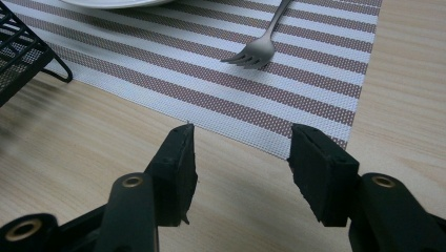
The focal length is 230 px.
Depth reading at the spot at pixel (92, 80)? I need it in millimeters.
184 mm

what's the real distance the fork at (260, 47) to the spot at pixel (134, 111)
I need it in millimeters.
106 mm

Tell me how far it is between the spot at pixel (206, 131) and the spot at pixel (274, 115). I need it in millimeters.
46 mm

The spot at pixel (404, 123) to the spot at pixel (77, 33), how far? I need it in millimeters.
277 mm

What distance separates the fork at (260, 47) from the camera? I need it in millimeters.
178 mm

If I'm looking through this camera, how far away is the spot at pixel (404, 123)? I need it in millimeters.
140 mm

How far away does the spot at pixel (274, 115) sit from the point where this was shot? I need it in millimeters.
151 mm

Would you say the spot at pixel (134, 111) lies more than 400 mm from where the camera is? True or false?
false

